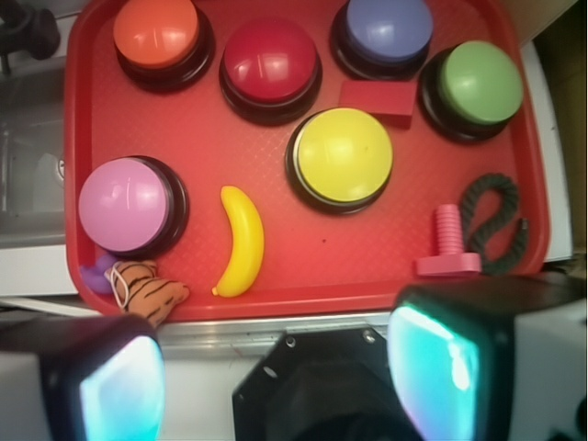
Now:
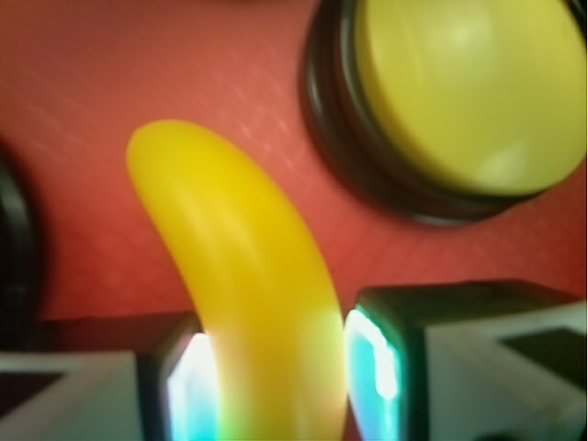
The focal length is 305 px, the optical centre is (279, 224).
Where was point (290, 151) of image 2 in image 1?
[279, 184]
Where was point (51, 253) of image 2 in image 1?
[189, 213]
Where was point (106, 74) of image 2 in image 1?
[215, 151]
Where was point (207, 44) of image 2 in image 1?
[253, 143]
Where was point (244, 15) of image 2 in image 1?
[267, 133]
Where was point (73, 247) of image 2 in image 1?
[197, 212]
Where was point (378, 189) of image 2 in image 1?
[307, 199]
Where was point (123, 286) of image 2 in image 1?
[214, 228]
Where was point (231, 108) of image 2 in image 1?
[259, 167]
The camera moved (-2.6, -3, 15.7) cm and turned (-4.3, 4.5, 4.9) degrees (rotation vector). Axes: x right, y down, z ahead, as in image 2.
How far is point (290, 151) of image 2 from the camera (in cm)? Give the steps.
Match in image 1: (279, 184)
Lens distortion: small
Without the rotation = (279, 184) rotated by (4.3, -4.5, -4.9) degrees = (250, 161)
Shift in x = 250 - 290 = -40 px
Pixels from centre = 250 - 279 = -29 px
Depth = (focal length × move right - pixels from centre × move ahead) / shift = (305 × (-2.6) - (-29) × 15.7) / (-40) = (-793 - (-455.3)) / (-40) = -337.7 / (-40) = 8.4 cm
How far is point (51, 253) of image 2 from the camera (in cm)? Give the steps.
Match in image 1: (189, 213)
Lens distortion: too large to triangulate
Depth by eye ≈ 8.9 cm
